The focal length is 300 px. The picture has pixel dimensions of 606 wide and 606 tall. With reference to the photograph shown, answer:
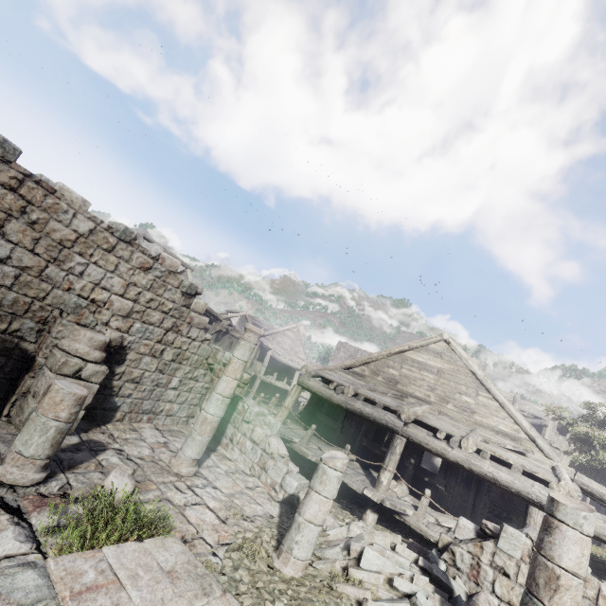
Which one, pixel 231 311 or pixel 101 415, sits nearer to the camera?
pixel 101 415

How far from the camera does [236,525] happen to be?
6.32 meters

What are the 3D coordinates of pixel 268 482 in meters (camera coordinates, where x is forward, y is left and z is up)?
(8.98, 1.02, -5.32)

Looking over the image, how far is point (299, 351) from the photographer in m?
33.5

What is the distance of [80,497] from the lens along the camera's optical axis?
4.80m

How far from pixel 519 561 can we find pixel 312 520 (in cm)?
419

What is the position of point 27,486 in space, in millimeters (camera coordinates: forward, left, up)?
(4676, 4245, -2827)

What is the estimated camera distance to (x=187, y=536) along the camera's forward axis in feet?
17.4

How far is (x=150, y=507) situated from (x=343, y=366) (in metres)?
10.2

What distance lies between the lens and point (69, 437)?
6.66 metres

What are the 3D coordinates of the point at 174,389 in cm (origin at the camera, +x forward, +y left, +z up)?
(973, 412, -278)

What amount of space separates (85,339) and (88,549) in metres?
4.17

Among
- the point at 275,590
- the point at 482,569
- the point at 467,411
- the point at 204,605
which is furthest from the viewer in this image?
the point at 467,411

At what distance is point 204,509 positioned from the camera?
637 centimetres

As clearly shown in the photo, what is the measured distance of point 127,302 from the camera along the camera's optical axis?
7.87 m

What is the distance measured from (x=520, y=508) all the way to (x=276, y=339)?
22.4 meters

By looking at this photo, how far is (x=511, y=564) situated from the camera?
5.95 m

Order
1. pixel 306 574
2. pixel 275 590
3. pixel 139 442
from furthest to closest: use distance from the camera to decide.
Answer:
1. pixel 139 442
2. pixel 306 574
3. pixel 275 590

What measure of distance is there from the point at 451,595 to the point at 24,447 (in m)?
7.93

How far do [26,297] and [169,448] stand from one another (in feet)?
16.7

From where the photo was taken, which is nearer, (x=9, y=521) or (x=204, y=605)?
(x=204, y=605)

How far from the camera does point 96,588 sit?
127 inches

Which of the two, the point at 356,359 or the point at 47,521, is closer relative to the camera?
the point at 47,521
